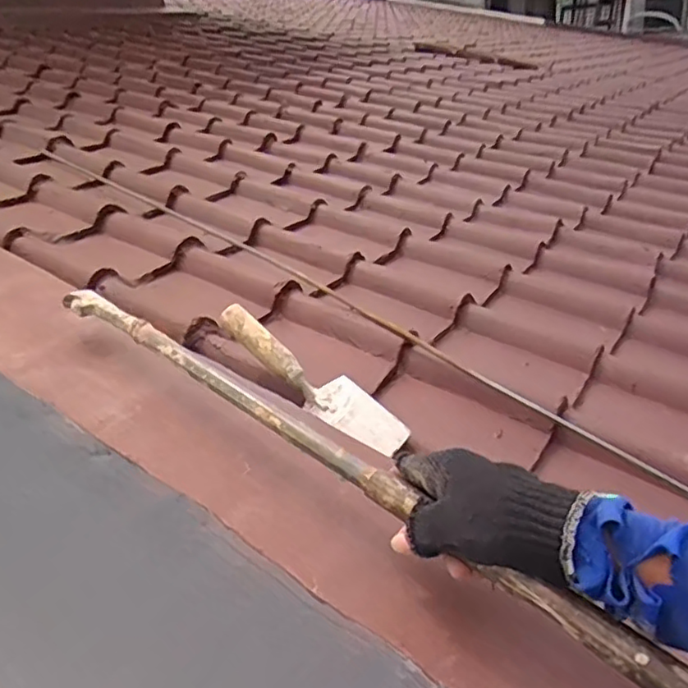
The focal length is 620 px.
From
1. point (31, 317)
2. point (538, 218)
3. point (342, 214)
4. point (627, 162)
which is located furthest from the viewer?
point (627, 162)

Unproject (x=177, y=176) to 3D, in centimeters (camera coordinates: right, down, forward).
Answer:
(-39.5, -39.7, 146.7)

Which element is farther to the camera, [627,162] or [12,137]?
[627,162]

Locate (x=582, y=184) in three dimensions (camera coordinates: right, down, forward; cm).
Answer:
(70.7, -47.4, 183.1)

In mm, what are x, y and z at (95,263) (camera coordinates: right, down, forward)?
(-426, -137, 1060)

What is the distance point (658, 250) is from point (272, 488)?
1193 millimetres

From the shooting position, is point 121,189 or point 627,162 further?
point 627,162

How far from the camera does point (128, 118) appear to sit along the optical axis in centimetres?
189.6

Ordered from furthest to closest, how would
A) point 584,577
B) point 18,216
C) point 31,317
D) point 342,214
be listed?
point 342,214
point 18,216
point 31,317
point 584,577

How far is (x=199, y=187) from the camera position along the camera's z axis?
146.6 cm

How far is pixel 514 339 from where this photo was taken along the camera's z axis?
965mm

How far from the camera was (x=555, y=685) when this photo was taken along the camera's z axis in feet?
1.40

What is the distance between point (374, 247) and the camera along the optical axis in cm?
121.3

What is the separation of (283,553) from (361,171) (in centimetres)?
141.6

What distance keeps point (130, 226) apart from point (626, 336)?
3.051 ft

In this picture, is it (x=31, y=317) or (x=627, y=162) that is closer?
(x=31, y=317)

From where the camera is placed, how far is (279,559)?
1.593 feet

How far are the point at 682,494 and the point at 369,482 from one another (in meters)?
0.42

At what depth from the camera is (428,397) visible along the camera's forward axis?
0.85m

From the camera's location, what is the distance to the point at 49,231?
1.14 m

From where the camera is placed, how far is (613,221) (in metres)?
1.59

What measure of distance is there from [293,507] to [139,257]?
701 mm

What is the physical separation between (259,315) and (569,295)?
57.4 centimetres
